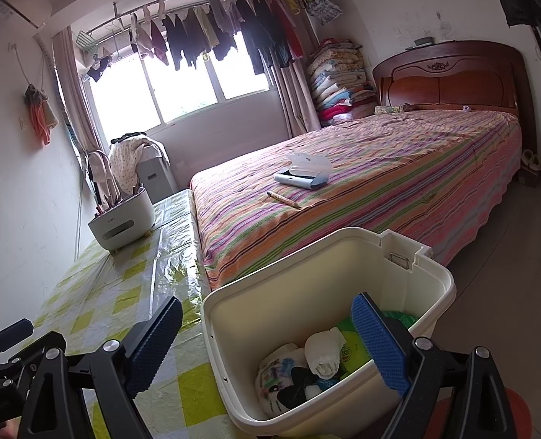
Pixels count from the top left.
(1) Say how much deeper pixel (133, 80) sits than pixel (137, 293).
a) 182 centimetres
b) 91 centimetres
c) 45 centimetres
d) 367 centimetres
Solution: a) 182 centimetres
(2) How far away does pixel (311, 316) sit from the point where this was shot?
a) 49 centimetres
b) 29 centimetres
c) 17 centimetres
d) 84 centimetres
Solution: b) 29 centimetres
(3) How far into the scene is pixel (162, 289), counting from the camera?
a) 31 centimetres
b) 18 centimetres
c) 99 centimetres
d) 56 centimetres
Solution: a) 31 centimetres
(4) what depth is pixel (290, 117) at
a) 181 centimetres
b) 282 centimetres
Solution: b) 282 centimetres
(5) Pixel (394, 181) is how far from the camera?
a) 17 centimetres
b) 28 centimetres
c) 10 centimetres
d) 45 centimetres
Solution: d) 45 centimetres
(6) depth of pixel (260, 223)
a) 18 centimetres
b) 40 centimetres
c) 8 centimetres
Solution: b) 40 centimetres
